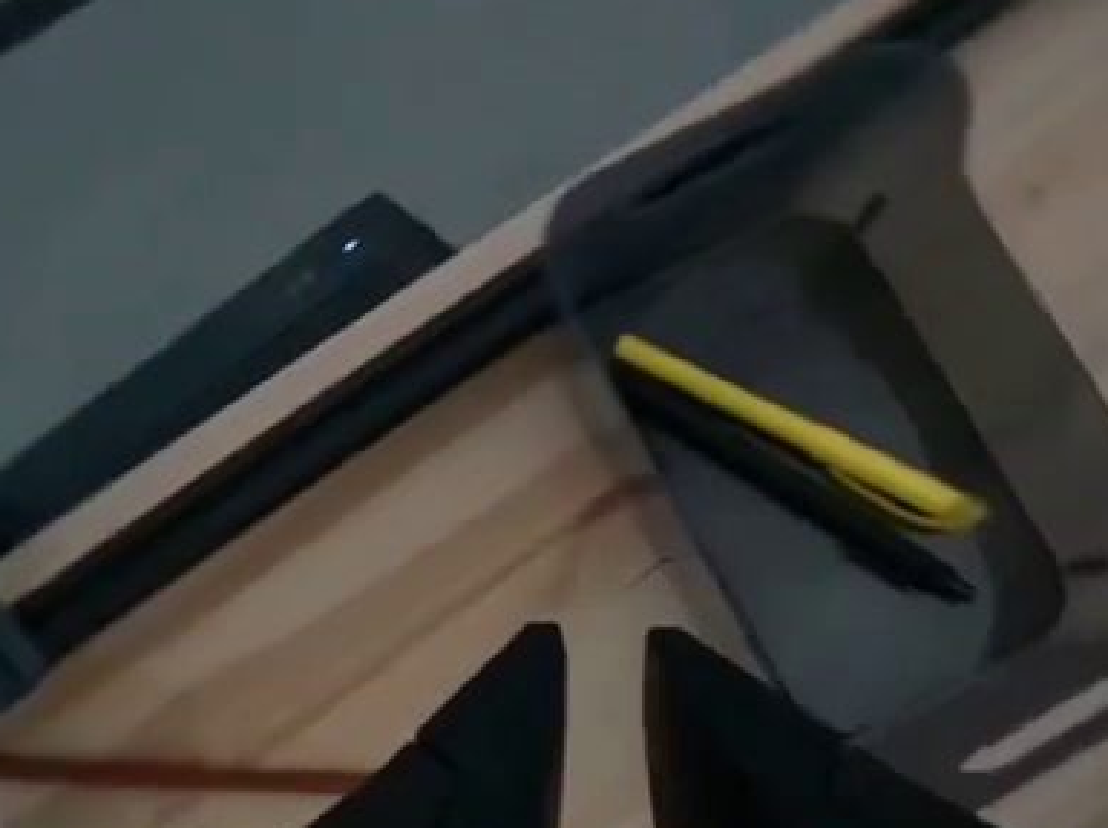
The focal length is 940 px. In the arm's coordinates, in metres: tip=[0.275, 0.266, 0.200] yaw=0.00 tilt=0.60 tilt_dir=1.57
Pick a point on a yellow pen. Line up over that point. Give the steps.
Yellow pen: at (902, 490)
Spot straight below the gripper: (569, 732)
Offset right in the picture ≈ 0.112 m
Offset up in the picture ≈ 0.078 m
Picture right, in the arm's axes = (cos(yaw), sin(yaw)) = (cos(0.00), sin(0.00)) = (1.000, 0.000)
Picture up, in the arm's axes = (-sin(yaw), cos(yaw)) = (0.000, 1.000)
Move = offset right × picture right + offset up × picture up = 0.112 × (1.000, 0.000) + 0.078 × (0.000, 1.000) = (0.112, 0.078) m
New position = tip + move = (0.275, 0.266) + (0.112, 0.078) = (0.387, 0.344) m
Distance to move = √(0.112² + 0.078²) = 0.136 m
Lined up to begin with (within 0.02 m)? 0.136 ≥ 0.02, so no
